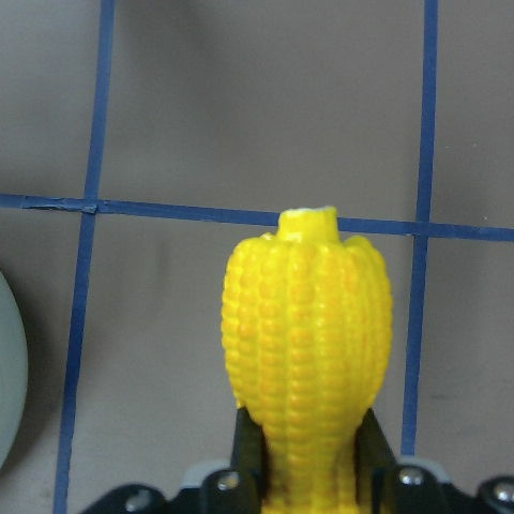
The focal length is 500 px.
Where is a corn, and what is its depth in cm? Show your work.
Location: (306, 323)
Opposite edges: (226, 360), (387, 360)
Size in pixels = 387 - 226 = 161 px
Physical size: about 4.4 cm
Distance from the camera = focal length * physical size / size in pixels = 500 * 4.4 / 161 = 13.7 cm
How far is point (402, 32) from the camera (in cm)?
36.4
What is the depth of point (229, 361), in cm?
13.7
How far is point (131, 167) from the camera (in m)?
0.363
